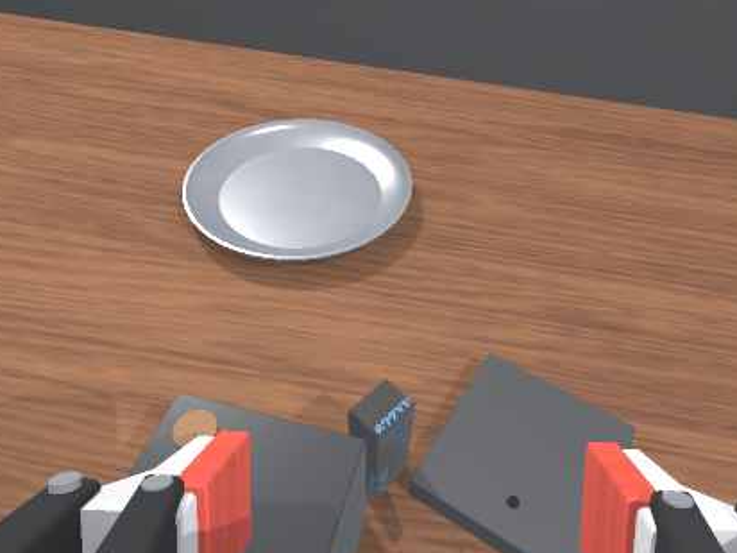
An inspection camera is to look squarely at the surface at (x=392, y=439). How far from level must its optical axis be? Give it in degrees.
1

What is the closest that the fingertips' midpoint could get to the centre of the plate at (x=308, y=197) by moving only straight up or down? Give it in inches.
9

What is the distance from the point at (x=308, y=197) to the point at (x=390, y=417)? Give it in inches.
8

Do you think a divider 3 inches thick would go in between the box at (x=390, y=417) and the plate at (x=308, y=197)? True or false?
True

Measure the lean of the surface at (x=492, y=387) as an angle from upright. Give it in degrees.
90

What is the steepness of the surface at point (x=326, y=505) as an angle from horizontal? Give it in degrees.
0

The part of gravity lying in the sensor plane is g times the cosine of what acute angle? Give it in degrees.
47

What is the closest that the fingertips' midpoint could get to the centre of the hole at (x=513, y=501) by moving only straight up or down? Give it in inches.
2

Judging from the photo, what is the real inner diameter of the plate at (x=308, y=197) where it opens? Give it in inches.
5

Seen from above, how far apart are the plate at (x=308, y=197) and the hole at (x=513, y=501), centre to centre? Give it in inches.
9

